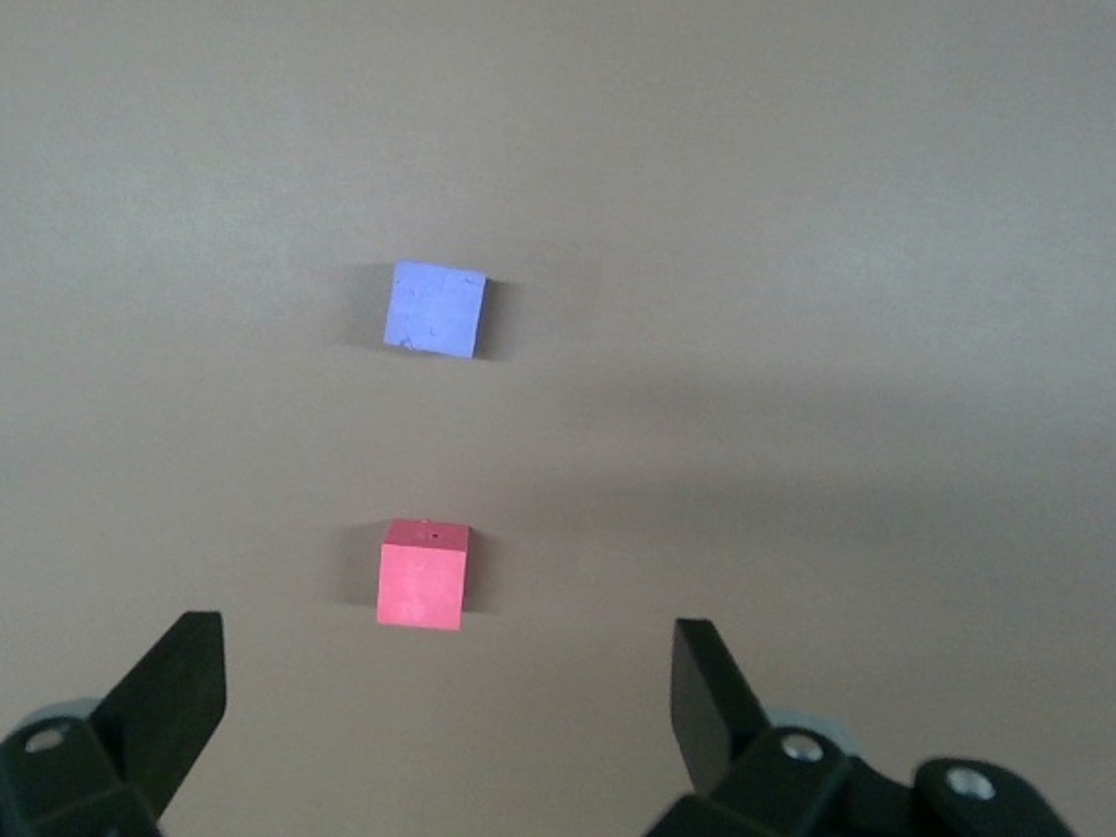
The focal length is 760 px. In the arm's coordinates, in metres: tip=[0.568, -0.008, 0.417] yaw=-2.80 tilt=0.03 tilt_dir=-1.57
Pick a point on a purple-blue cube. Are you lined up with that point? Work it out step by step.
Purple-blue cube: pixel (437, 301)
Going straight down, the gripper lands at: (479, 424)
Error right in the picture ≈ -0.026 m
Error up in the picture ≈ 0.091 m
Picture right, in the arm's axes = (cos(yaw), sin(yaw)) = (cos(-2.80), sin(-2.80)) = (-0.942, -0.335)
Picture up, in the arm's axes = (-sin(yaw), cos(yaw)) = (0.335, -0.942)
Move = error right * picture right + error up * picture up = -0.026 * (-0.942, -0.335) + 0.091 * (0.335, -0.942) = (0.055, -0.077) m
Target = tip + move = (0.568, -0.008) + (0.055, -0.077) = (0.623, -0.085) m
Length of the move = sqrt(0.055^2 + (-0.077)^2) = 0.095 m
Lined up (within 0.02 m)? 0.095 >= 0.02, so no
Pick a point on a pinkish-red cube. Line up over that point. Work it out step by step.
Pinkish-red cube: pixel (423, 553)
Going straight down, the gripper lands at: (479, 424)
Error right in the picture ≈ -0.041 m
Error up in the picture ≈ -0.084 m
Picture right, in the arm's axes = (cos(yaw), sin(yaw)) = (cos(-2.80), sin(-2.80)) = (-0.942, -0.335)
Picture up, in the arm's axes = (-sin(yaw), cos(yaw)) = (0.335, -0.942)
Move = error right * picture right + error up * picture up = -0.041 * (-0.942, -0.335) + (-0.084) * (0.335, -0.942) = (0.010, 0.093) m
Target = tip + move = (0.568, -0.008) + (0.010, 0.093) = (0.578, 0.085) m
Length of the move = sqrt(0.010^2 + 0.093^2) = 0.094 m
Lined up before the move (within 0.02 m)? 0.094 >= 0.02, so no
